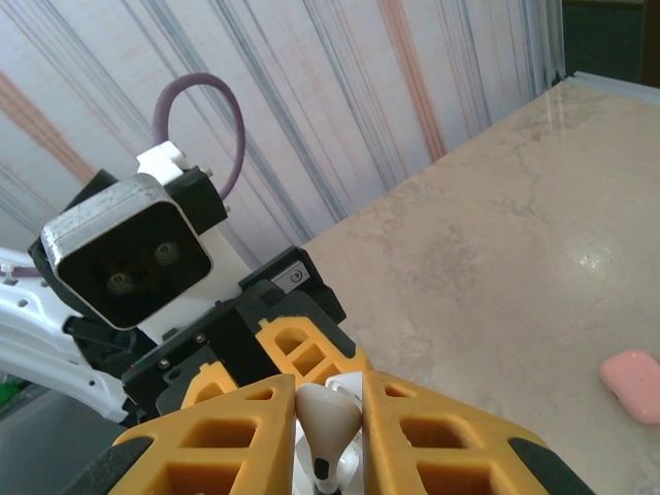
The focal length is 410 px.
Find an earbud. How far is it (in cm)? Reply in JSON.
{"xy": [332, 413], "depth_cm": 9.2}
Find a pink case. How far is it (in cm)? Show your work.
Pixel: (631, 384)
Edges: (630, 350), (630, 414)
Span in the image = 414 - 350 = 64 px
Real span ~ 5.5 cm
Distance from the camera = focal length * real span / span in the image = 410 * 5.5 / 64 = 35.2 cm
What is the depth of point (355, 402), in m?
0.095
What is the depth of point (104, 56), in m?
0.536
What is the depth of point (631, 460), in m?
0.326
